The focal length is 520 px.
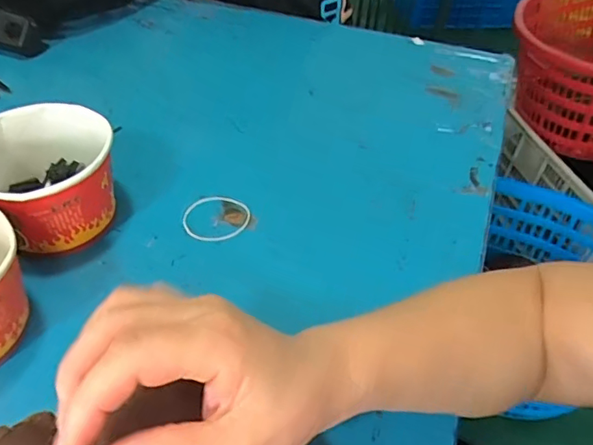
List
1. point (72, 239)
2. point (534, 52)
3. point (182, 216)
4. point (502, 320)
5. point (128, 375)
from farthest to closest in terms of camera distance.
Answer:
point (534, 52)
point (182, 216)
point (72, 239)
point (502, 320)
point (128, 375)

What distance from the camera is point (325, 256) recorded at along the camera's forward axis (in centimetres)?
44.6

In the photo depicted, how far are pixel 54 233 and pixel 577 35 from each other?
4.627 ft

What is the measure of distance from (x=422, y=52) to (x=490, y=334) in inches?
19.87

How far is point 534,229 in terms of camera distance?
122.3cm

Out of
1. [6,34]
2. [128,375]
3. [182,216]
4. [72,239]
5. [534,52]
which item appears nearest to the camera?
[128,375]

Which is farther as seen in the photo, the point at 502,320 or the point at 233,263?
the point at 233,263

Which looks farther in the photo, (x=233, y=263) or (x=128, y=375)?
(x=233, y=263)

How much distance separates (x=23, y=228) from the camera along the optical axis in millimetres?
392

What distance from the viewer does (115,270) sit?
422mm

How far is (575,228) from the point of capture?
1178mm

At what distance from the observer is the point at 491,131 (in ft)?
1.944

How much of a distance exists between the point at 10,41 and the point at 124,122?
0.761 feet

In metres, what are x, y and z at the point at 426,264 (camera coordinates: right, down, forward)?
(0.110, 0.036, 0.448)

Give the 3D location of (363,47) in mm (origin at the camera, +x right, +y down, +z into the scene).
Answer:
(92, -245, 719)

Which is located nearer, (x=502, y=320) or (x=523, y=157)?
(x=502, y=320)

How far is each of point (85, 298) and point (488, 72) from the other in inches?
22.16

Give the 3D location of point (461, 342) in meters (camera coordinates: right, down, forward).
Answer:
(0.095, 0.069, 0.307)

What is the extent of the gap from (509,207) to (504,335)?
101.7cm

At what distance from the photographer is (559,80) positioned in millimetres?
1154

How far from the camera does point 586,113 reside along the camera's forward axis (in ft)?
3.832

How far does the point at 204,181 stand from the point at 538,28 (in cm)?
123.1

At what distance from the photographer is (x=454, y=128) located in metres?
0.598
